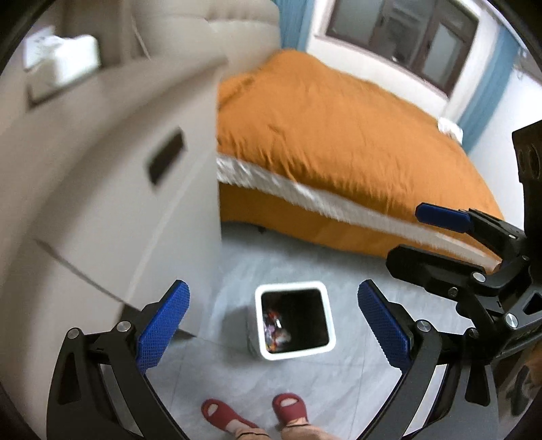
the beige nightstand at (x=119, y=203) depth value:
16 centimetres.
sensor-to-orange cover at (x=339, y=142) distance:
64 centimetres.
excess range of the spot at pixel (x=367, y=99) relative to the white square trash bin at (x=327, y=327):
52 centimetres.
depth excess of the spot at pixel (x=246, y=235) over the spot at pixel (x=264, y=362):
31 centimetres.
